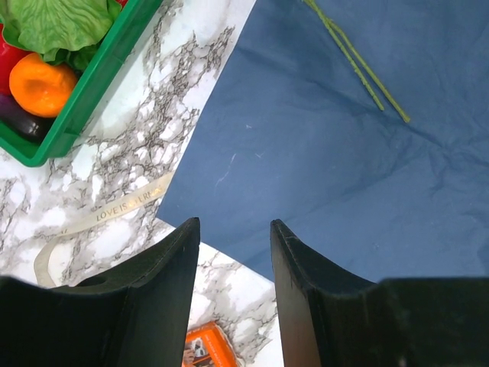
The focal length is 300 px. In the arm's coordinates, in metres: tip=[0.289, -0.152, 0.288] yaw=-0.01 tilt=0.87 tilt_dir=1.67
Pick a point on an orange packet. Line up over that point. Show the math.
Orange packet: pixel (208, 347)
Spot straight below the gripper: (266, 199)
Offset right in the picture ≈ -0.082 m
Offset up in the picture ≈ -0.207 m
Picture right, in the arm's axes = (cos(yaw), sin(yaw)) = (cos(-0.01), sin(-0.01)) = (1.000, -0.010)
Picture up, in the arm's axes = (-sin(yaw), cos(yaw)) = (0.010, 1.000)
Move = offset right × picture right + offset up × picture up = -0.082 × (1.000, -0.010) + (-0.207) × (0.010, 1.000) = (-0.084, -0.206) m
Target = tip + move = (0.289, -0.152) + (-0.084, -0.206) = (0.205, -0.358) m
Distance to move = √((-0.084)² + (-0.206)²) = 0.222 m
Lined up already (within 0.02 m)? 0.222 ≥ 0.02, so no
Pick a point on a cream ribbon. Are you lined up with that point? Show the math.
Cream ribbon: pixel (123, 206)
Spot straight below the gripper: (266, 199)
Offset right in the picture ≈ -0.215 m
Offset up in the picture ≈ -0.011 m
Picture right, in the arm's axes = (cos(yaw), sin(yaw)) = (cos(-0.01), sin(-0.01)) = (1.000, -0.010)
Picture up, in the arm's axes = (-sin(yaw), cos(yaw)) = (0.010, 1.000)
Move = offset right × picture right + offset up × picture up = -0.215 × (1.000, -0.010) + (-0.011) × (0.010, 1.000) = (-0.215, -0.009) m
Target = tip + move = (0.289, -0.152) + (-0.215, -0.009) = (0.074, -0.161) m
Distance to move = √((-0.215)² + (-0.009)²) = 0.215 m
Lined up (within 0.02 m)? 0.215 ≥ 0.02, so no
